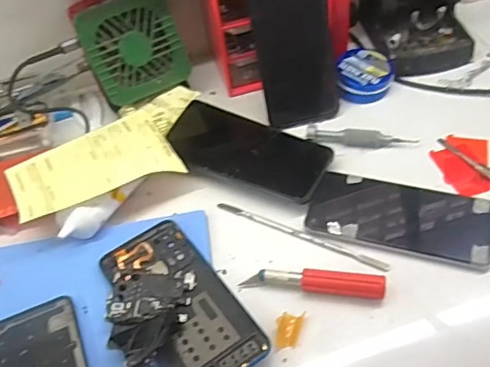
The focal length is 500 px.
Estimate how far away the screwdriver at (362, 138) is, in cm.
49.8
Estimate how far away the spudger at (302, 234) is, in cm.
44.0
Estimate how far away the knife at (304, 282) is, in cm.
40.3
